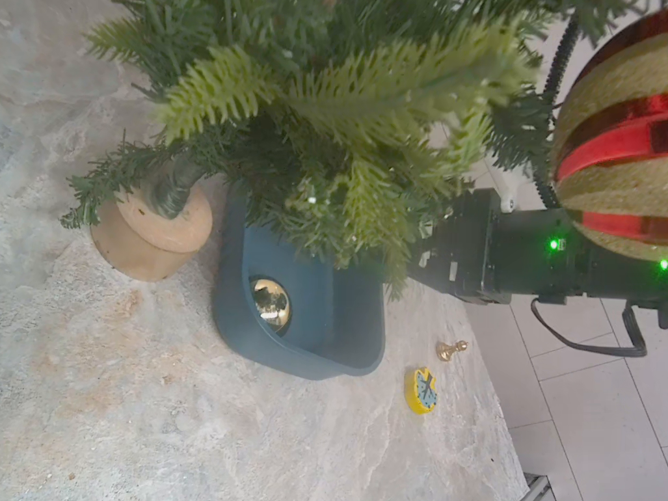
In the depth comparison of the spot at x=471, y=422 and the spot at x=428, y=162, the closer one is the spot at x=428, y=162.
As for the spot at x=532, y=405 and the spot at x=349, y=396, the farther away is the spot at x=532, y=405.
A straight line from the spot at x=532, y=405 to the spot at x=349, y=396 would be 41.0 centimetres long.
The z-distance from the camera to the spot at x=637, y=29 is 14.7 centimetres.
Along the depth axis, the spot at x=27, y=364 lies beyond the spot at x=190, y=36 by 8.2 centimetres.
Measured in 3D, the distance from the spot at x=190, y=36 to the spot at x=428, y=162 is 9.8 centimetres.
